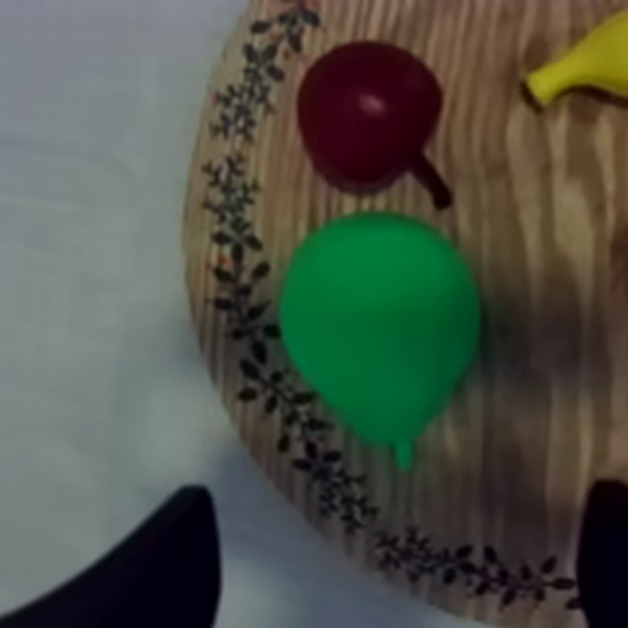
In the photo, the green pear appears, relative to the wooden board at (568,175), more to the left.
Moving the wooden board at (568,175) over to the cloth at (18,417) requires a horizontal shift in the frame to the left.
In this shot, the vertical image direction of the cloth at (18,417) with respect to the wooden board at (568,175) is down.
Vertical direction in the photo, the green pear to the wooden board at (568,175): up.
